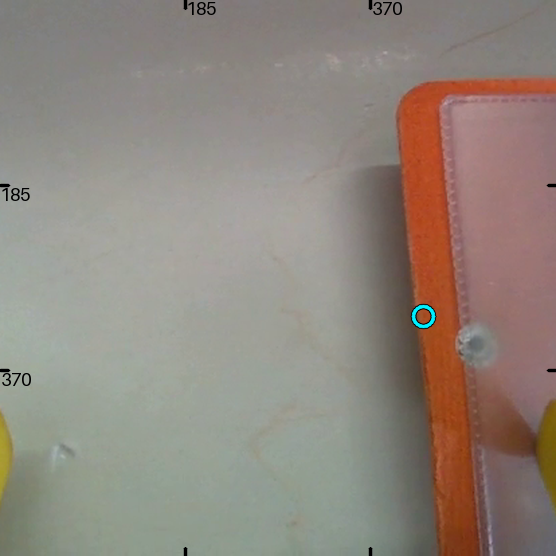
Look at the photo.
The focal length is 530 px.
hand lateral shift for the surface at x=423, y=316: Right by 28 millimetres.
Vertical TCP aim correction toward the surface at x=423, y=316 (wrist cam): Up.
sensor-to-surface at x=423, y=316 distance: 97 millimetres.
